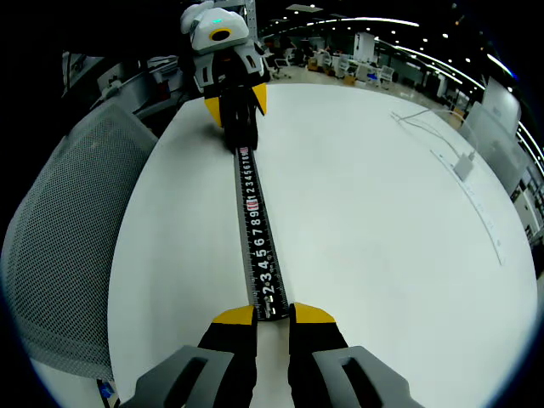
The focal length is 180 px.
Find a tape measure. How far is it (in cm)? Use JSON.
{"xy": [263, 274], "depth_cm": 13.2}
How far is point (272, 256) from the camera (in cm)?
14.2
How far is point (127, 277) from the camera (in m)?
0.135
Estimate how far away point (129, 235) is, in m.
0.164
